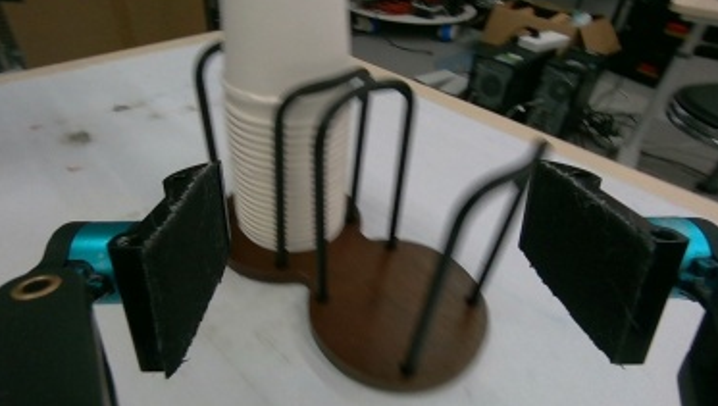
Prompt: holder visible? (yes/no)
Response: yes

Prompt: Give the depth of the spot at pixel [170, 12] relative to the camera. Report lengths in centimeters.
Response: 171.6

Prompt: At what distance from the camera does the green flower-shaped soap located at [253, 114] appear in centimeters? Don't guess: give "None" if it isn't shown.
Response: None

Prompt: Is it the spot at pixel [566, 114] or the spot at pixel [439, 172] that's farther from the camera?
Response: spot at pixel [566, 114]

